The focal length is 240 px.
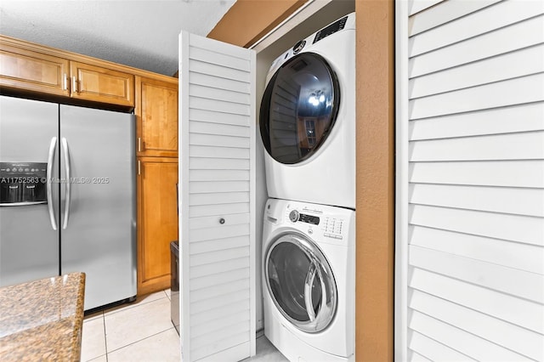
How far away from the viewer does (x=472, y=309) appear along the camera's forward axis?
26.6 inches

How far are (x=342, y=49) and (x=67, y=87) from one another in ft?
7.46

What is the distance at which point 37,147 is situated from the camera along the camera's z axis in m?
1.86

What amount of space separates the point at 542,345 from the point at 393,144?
2.02 ft

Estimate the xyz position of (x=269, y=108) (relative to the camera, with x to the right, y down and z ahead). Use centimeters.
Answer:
(-2, -47, 158)

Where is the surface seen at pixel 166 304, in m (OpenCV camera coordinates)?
(-0.98, 1.15, 2.25)

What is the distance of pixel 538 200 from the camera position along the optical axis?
573mm

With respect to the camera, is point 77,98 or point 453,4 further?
point 77,98

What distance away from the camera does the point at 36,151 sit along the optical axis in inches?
72.9

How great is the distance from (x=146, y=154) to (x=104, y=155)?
1.19 ft

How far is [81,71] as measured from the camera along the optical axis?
2104mm

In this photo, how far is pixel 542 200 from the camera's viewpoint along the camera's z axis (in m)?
0.57

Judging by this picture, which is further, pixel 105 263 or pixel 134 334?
pixel 105 263

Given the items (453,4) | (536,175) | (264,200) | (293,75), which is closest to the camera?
(536,175)

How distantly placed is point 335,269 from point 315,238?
6.9 inches

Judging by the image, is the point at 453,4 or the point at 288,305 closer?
the point at 453,4

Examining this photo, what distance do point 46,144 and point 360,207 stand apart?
234 cm

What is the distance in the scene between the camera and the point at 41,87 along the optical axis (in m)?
1.95

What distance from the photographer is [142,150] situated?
2377 millimetres

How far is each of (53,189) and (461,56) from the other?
261 cm

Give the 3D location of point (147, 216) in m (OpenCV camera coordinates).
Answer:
(-1.24, 0.35, 2.40)

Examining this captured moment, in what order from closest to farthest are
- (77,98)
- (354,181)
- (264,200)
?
(354,181), (264,200), (77,98)

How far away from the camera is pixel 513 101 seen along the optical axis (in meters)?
0.60
